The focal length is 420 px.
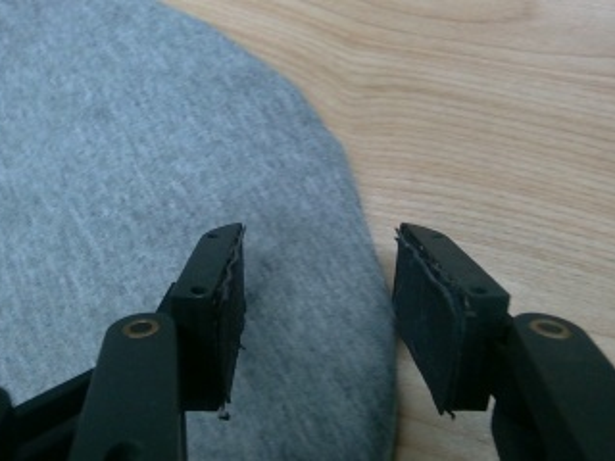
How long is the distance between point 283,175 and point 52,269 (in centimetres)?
6.9

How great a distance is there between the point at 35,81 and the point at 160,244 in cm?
7.1

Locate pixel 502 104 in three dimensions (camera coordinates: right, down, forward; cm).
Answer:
(6.0, -3.9, 13.1)

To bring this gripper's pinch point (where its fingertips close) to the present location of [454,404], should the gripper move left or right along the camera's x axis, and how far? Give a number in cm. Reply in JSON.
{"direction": "right", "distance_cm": 2.2}

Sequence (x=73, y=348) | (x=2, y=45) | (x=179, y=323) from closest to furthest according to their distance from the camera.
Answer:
(x=179, y=323) < (x=73, y=348) < (x=2, y=45)

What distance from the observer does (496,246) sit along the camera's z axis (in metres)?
0.119

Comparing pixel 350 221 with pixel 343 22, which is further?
pixel 343 22

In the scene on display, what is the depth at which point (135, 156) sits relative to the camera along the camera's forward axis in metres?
0.120

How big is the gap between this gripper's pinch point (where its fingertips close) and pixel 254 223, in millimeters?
19

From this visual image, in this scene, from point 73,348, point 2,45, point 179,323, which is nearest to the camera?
point 179,323

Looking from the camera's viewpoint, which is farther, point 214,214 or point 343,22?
point 343,22

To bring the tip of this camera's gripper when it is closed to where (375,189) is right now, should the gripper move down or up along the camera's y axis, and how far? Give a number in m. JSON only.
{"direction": "up", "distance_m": 0.019}

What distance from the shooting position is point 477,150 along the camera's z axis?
0.417 feet

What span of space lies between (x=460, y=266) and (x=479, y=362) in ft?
0.054

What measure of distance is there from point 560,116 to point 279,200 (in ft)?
0.294

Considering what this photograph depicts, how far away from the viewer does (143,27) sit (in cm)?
13.2

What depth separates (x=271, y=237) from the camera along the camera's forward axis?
11.3cm

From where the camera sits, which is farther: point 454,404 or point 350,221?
point 350,221

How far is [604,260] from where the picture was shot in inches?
4.65

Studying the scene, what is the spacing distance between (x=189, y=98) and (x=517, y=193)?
10.1 cm

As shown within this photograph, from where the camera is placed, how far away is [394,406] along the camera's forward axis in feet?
0.344

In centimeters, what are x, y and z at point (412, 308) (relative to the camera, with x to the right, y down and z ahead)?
(2.1, 1.6, 8.6)

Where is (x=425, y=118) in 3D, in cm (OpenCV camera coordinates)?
(3.6, -3.5, 13.0)

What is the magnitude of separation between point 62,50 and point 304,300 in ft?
0.367

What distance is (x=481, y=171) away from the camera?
0.125 meters

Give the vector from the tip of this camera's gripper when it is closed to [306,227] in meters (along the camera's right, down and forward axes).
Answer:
(-0.003, -0.007, 0.000)

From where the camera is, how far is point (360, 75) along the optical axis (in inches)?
5.29
